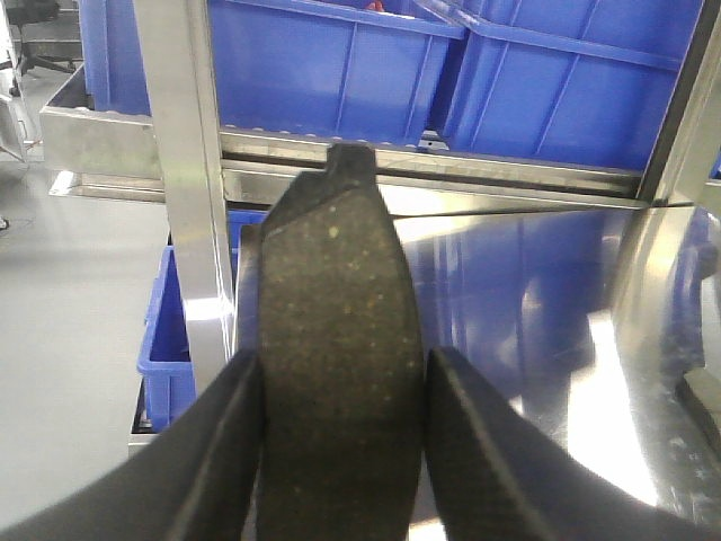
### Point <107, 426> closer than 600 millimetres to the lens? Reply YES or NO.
NO.

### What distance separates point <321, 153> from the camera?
Roughly 690 millimetres.

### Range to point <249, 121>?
Roughly 750 millimetres.

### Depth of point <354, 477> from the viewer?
Roughly 110 millimetres.

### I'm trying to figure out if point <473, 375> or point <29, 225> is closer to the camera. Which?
Point <473, 375>.

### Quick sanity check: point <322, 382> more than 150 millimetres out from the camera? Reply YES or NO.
NO.

